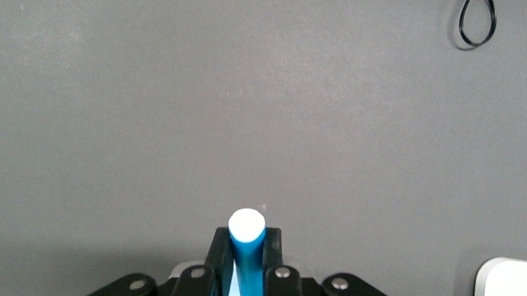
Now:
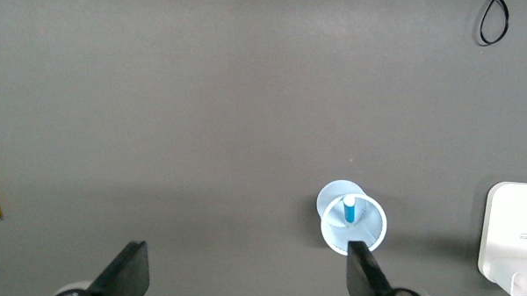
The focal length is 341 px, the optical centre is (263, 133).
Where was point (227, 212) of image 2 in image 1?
[38, 286]
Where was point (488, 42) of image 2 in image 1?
[472, 43]
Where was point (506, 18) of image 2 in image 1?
[492, 13]
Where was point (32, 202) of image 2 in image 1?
out of view
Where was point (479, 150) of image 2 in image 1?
[461, 204]
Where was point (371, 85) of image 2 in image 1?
[302, 88]
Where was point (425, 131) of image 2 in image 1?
[382, 167]
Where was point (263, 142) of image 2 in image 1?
[119, 163]
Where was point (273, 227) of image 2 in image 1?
out of view
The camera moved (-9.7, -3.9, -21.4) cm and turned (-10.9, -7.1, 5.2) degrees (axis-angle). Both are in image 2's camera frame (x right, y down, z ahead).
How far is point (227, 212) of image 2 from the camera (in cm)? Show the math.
Same point in image 1: (38, 286)
Lens distortion: small
Without the rotation = (38, 286) rotated by (10.9, 7.1, -5.2) degrees = (116, 221)
Shift in x = 116 - 227 = -111 px
Pixels from centre = 116 - 263 = -147 px
Depth = (focal length * move right - pixels from centre * move ahead) / shift = (341 * (-9.7) - (-147) * (-21.4)) / (-111) = (-3307.7 - 3145.8) / (-111) = -6453.5 / (-111) = 58.1 cm
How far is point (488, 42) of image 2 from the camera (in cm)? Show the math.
Same point in image 1: (472, 43)
Lens distortion: small
Without the rotation = (472, 43) rotated by (10.9, 7.1, -5.2) degrees = (542, -69)
Shift in y = -69 - 42 = -111 px
Pixels from centre = -69 - 133 = -202 px
Depth = (focal length * move down - pixels from centre * move ahead) / shift = (341 * (-3.9) - (-202) * (-21.4)) / (-111) = (-1329.9 - 4322.8) / (-111) = -5652.7 / (-111) = 50.9 cm
